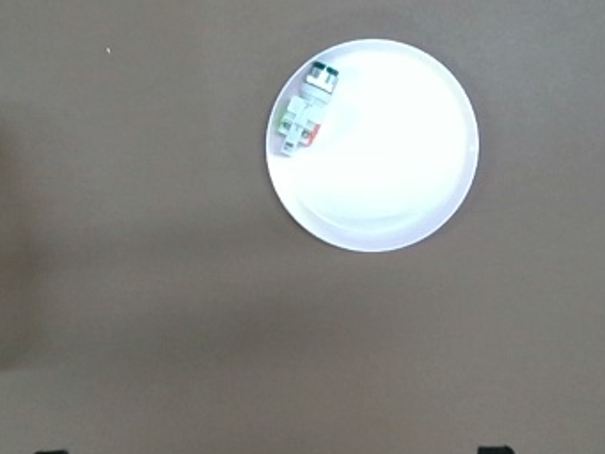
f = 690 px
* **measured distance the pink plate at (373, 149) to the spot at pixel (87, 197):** 26.8 centimetres
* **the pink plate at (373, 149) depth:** 60.7 centimetres
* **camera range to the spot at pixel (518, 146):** 59.9 centimetres
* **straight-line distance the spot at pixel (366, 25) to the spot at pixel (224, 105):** 14.4 centimetres
